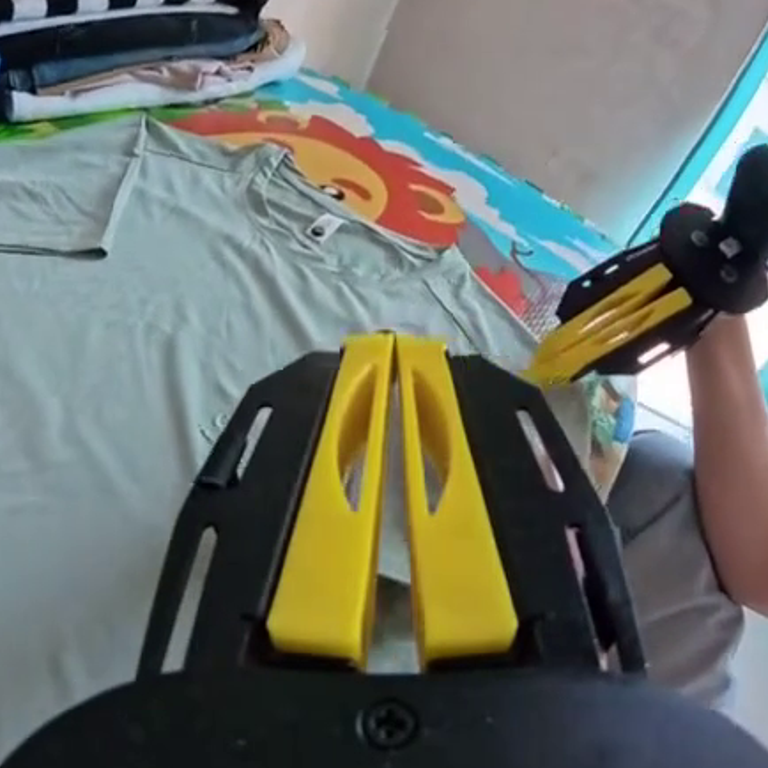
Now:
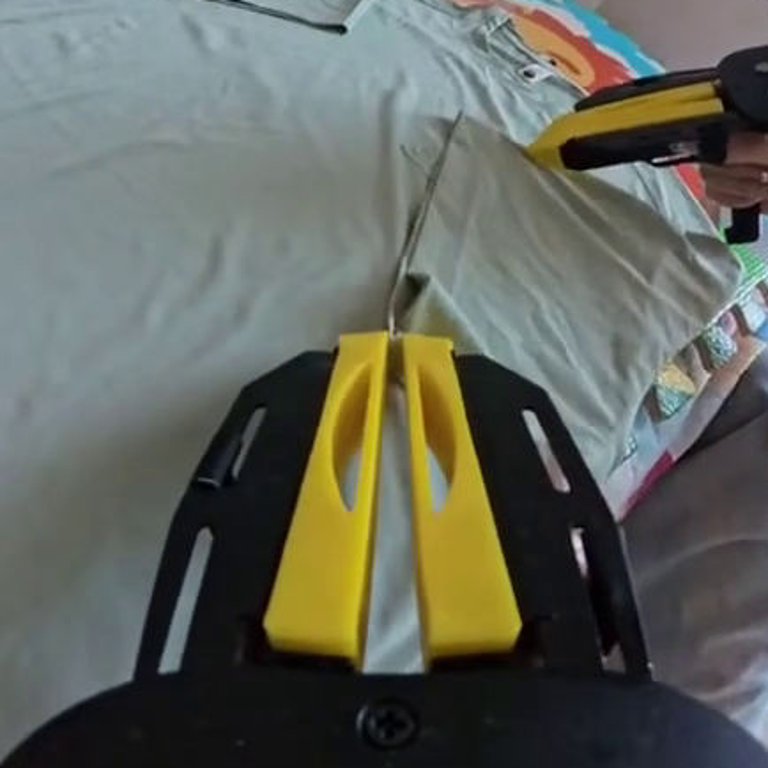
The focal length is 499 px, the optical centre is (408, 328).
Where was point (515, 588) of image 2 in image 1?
on the gripper
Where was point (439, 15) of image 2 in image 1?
[208, 174]
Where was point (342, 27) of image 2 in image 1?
[100, 248]
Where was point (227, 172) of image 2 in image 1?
[28, 550]
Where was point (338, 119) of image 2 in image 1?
[121, 413]
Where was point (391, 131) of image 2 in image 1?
[184, 409]
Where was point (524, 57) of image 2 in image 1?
[309, 205]
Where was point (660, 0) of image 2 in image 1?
[437, 48]
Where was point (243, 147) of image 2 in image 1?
[32, 504]
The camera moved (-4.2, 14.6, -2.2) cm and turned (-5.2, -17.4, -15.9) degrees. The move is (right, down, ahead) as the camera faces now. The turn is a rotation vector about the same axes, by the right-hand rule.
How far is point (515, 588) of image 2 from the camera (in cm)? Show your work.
In image 1: it moves with the camera, so can't triangulate
Depth by eye ≈ 6.6 cm
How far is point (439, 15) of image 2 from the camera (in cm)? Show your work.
In image 1: (208, 174)
Lens distortion: too large to triangulate
Depth by eye ≈ 56.7 cm
